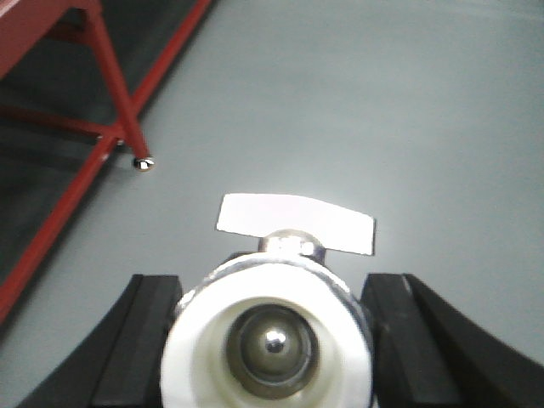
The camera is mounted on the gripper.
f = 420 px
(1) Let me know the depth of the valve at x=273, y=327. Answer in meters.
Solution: 0.106 meters
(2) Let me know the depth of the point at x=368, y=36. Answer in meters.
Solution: 1.913 meters
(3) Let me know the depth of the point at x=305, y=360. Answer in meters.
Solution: 0.102 meters
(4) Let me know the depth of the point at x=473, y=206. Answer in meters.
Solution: 1.368 meters
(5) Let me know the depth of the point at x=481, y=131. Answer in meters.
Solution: 1.569 meters
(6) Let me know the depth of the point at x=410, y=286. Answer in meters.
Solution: 0.114 meters
